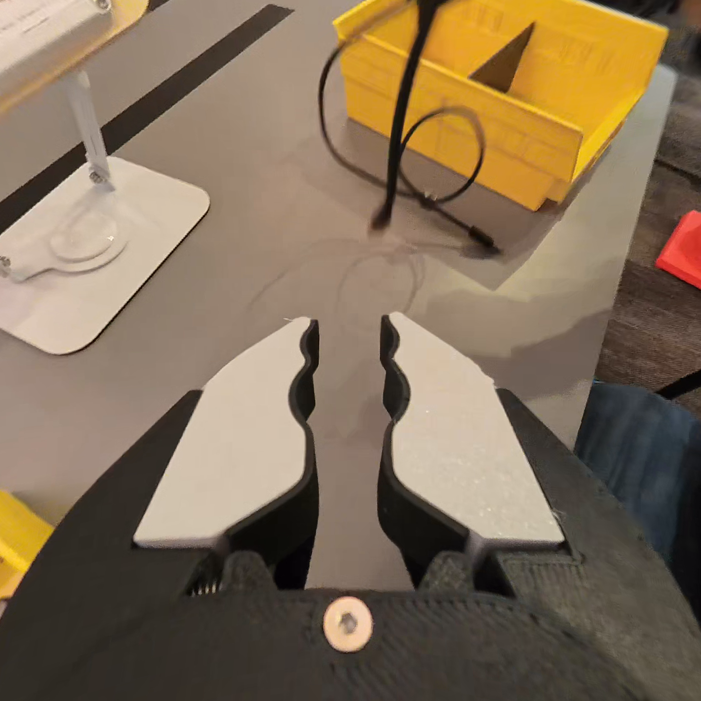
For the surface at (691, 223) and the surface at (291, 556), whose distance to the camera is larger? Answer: The surface at (691, 223)
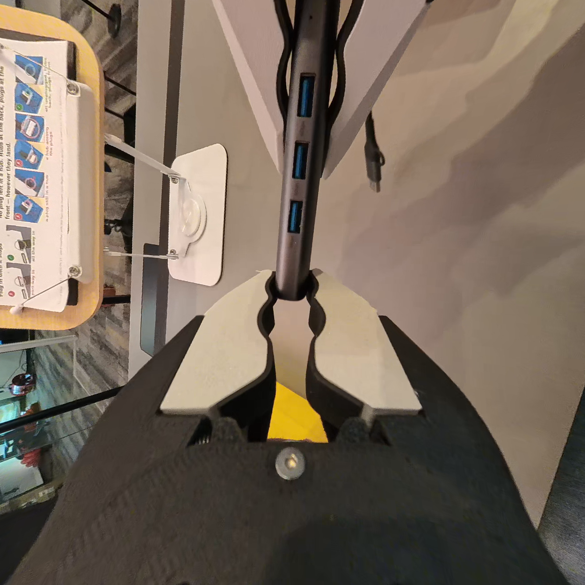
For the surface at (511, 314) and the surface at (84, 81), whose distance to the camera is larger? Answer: The surface at (84, 81)
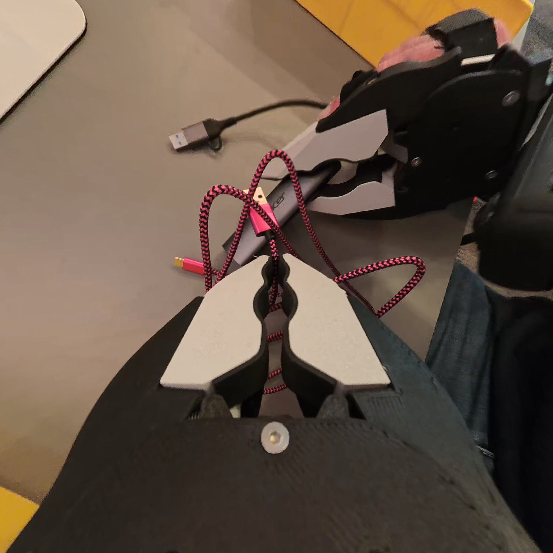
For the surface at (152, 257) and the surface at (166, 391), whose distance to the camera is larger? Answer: The surface at (152, 257)
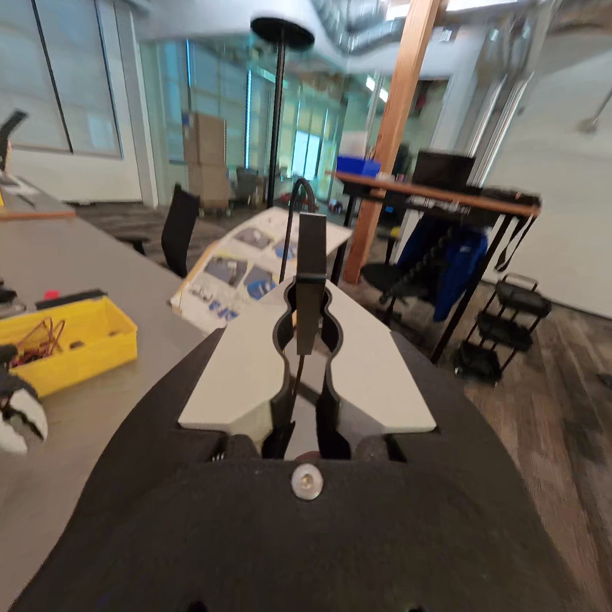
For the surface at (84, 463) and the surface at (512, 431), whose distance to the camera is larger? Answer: The surface at (512, 431)
